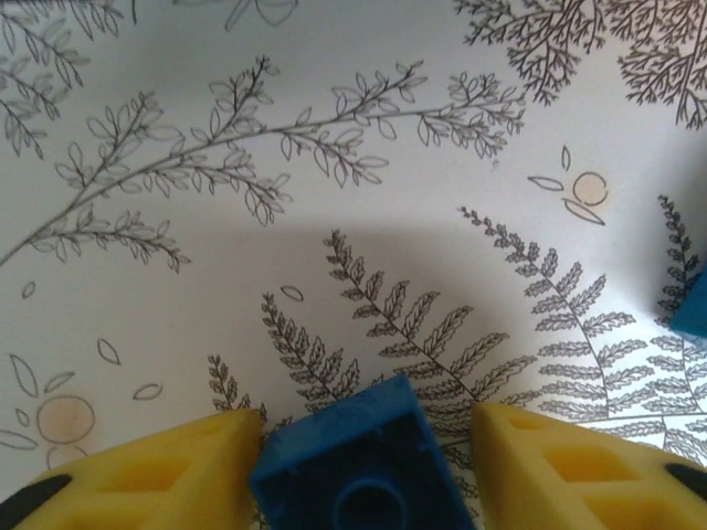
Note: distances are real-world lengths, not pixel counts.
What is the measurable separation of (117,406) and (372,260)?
65mm

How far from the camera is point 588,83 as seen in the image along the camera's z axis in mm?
92

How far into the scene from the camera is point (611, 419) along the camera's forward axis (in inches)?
3.71

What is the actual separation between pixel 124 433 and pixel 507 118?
0.357 feet

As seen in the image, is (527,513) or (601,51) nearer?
(527,513)

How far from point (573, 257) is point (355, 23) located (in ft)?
0.226

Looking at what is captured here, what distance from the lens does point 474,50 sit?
0.091 meters

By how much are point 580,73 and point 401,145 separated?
0.136 feet

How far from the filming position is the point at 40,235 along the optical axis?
0.306 feet

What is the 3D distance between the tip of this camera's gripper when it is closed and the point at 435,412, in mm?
16

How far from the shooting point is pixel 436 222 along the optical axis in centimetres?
9.3

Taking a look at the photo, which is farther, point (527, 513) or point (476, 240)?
point (476, 240)

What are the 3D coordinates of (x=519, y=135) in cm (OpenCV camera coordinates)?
(3.5, -2.8, 9.2)

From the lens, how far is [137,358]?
94 mm

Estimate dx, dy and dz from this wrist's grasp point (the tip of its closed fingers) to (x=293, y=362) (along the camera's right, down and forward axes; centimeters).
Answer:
(-1.6, -1.3, 0.0)

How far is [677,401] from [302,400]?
0.272 ft

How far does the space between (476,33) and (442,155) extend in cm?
2.7

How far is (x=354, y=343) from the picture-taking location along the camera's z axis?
94 mm

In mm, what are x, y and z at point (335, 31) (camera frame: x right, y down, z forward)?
(-5, -50, 91)

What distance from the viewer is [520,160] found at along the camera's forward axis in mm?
92

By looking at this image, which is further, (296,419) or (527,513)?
(296,419)

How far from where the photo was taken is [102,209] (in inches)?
3.66

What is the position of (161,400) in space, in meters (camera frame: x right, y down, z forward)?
(-0.043, 0.030, 0.094)

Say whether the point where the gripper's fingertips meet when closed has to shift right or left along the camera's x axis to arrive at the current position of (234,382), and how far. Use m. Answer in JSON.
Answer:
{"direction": "left", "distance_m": 0.029}
